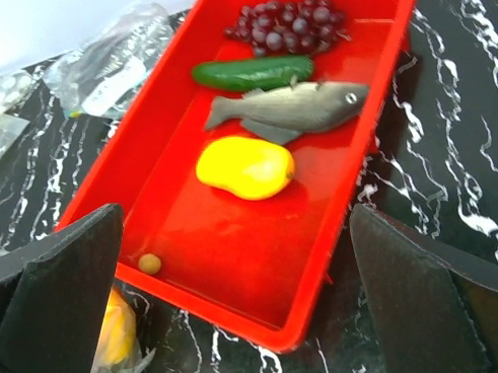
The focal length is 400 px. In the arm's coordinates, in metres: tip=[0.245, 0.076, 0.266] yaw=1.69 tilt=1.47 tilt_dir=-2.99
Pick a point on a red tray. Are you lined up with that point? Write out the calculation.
Red tray: at (246, 263)
Spot straight below the gripper: (348, 337)
Error right in the image ≈ -0.091 m
Error up in the image ≈ 0.078 m
Image right, in the arm's axes = (cos(yaw), sin(yaw)) = (cos(1.69), sin(1.69)) = (-0.119, 0.993)
Image up, in the arm's axes = (-sin(yaw), cos(yaw)) = (-0.993, -0.119)
Move = error right × image right + error up × image up = -0.091 × (-0.119, 0.993) + 0.078 × (-0.993, -0.119) = (-0.067, -0.100) m
Goal = tip + move = (0.245, 0.076) + (-0.067, -0.100) = (0.178, -0.024) m
Length of the move = √((-0.067)² + (-0.100)²) = 0.120 m
Lined up (within 0.02 m)? 0.120 ≥ 0.02, so no
